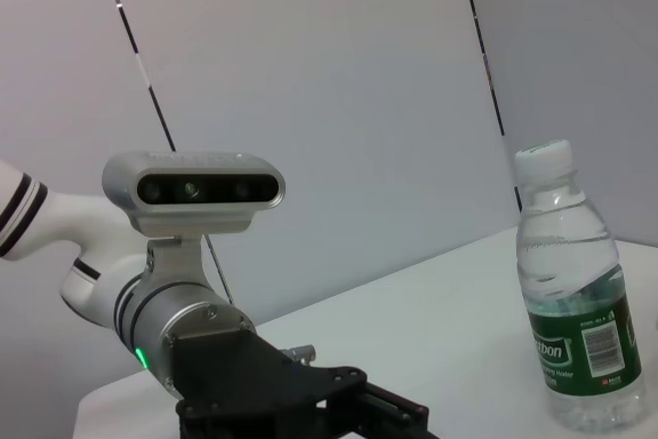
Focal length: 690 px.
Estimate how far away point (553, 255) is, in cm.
40.3
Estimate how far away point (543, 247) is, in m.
0.406
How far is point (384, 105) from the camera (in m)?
0.851
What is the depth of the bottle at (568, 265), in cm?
42.2
